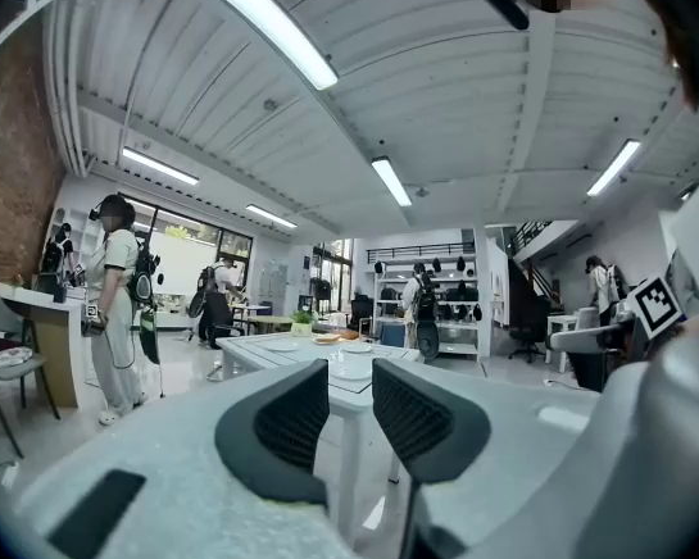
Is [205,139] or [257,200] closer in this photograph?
[205,139]

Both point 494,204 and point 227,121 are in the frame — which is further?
point 494,204

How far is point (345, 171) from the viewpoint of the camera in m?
2.592

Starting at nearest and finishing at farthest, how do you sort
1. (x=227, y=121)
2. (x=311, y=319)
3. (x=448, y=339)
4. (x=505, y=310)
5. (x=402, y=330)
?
(x=311, y=319), (x=227, y=121), (x=402, y=330), (x=448, y=339), (x=505, y=310)

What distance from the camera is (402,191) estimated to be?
2449mm

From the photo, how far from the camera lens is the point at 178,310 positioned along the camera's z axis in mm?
3379

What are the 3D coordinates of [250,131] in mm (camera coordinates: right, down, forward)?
(-1190, -1750, 1768)

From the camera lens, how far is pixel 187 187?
2865mm

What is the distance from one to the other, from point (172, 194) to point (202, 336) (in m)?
2.924

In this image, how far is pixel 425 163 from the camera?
2.272 m

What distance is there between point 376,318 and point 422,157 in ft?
9.433

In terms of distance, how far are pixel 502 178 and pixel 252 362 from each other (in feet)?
12.071

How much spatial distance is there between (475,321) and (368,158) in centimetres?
326.1

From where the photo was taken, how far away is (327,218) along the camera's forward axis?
172.61 inches

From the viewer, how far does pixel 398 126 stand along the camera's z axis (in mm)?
1710

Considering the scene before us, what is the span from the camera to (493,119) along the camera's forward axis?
136.2cm

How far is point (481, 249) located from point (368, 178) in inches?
101.54

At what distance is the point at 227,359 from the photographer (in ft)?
2.521

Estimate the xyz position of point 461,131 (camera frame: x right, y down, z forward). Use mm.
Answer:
(1273, -1644, 1631)

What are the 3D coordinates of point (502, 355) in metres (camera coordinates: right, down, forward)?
(2.748, 1.439, 2.892)

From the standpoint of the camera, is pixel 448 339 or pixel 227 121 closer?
pixel 227 121

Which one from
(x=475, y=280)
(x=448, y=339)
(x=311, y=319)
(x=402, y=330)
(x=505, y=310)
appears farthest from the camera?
(x=505, y=310)

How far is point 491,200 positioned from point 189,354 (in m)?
5.797
